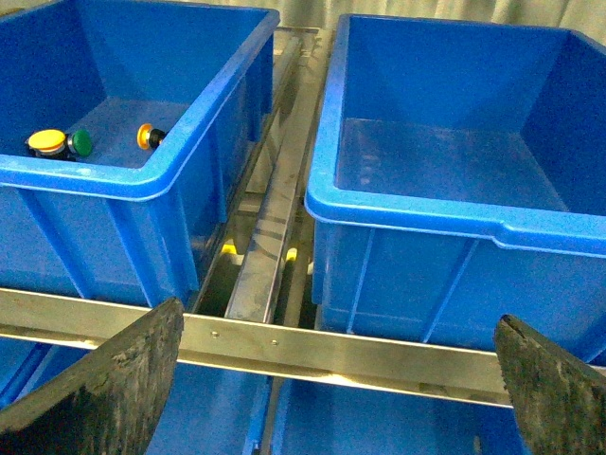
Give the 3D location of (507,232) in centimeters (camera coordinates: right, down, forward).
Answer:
(11.6, 0.0, 21.3)

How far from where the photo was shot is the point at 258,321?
32.1cm

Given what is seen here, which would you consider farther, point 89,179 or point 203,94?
point 203,94

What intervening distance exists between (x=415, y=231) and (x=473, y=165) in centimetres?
40.8

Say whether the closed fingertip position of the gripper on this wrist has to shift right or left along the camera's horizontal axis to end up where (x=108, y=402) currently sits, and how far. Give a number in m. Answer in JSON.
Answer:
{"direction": "left", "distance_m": 0.045}

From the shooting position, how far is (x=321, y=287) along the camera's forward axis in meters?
0.310

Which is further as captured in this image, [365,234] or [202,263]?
[202,263]

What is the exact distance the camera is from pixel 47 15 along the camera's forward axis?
0.546 meters

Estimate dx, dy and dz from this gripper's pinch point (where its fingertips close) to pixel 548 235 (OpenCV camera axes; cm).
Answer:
(12.9, -2.0, 10.8)

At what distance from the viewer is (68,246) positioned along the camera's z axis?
0.300m

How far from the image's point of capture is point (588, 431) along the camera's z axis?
0.233 feet

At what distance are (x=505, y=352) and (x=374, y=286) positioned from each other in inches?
7.64

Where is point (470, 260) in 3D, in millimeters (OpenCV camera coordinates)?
(110, 18, 248)

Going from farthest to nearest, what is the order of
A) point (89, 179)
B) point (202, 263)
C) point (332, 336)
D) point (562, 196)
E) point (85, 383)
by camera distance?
point (562, 196), point (202, 263), point (332, 336), point (89, 179), point (85, 383)

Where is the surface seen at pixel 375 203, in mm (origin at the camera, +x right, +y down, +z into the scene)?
(43, -18, 224)

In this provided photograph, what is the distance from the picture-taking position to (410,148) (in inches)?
24.21

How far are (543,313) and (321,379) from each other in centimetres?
18.4

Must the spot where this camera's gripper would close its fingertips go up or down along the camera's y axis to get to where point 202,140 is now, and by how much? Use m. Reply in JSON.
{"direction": "up", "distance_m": 0.098}

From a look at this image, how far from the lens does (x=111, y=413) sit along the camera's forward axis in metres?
0.064

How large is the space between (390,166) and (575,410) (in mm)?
527

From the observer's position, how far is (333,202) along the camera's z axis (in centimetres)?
22.4

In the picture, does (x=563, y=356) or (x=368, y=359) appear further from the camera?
(x=368, y=359)

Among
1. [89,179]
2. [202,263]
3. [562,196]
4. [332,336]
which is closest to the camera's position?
[89,179]

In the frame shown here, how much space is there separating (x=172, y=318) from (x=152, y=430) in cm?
2.5

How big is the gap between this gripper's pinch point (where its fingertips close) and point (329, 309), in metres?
0.225

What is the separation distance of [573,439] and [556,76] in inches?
25.67

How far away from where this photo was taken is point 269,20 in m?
0.527
